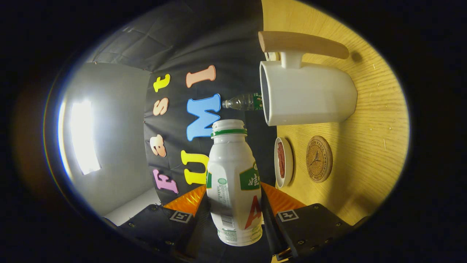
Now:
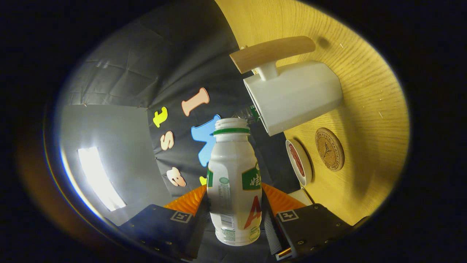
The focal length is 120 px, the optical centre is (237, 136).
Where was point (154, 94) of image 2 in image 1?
[163, 61]
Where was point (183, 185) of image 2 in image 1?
[163, 155]
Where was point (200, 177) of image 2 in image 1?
[182, 151]
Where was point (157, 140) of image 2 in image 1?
[151, 104]
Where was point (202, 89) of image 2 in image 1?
[211, 66]
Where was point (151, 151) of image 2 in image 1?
[142, 113]
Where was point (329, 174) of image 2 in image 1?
[309, 183]
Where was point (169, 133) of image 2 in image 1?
[165, 99]
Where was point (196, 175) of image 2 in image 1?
[179, 148]
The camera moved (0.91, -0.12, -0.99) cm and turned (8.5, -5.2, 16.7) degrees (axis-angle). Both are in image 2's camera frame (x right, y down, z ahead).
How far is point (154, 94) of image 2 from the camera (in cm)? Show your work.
Same point in image 1: (163, 61)
Lens distortion: too large to triangulate
Estimated depth: about 94.2 cm
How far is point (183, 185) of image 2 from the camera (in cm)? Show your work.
Same point in image 1: (163, 155)
Lens distortion: too large to triangulate
Estimated depth: about 93.4 cm
